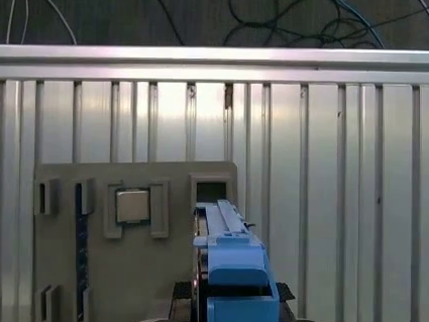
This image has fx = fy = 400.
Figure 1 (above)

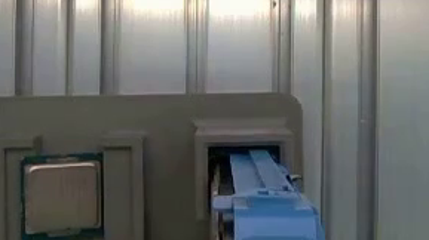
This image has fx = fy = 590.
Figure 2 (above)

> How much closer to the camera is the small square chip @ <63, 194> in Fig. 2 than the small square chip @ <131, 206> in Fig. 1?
14.7 cm
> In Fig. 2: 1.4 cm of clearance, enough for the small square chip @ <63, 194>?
no
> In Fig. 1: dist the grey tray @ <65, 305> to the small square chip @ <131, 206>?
12.3 cm
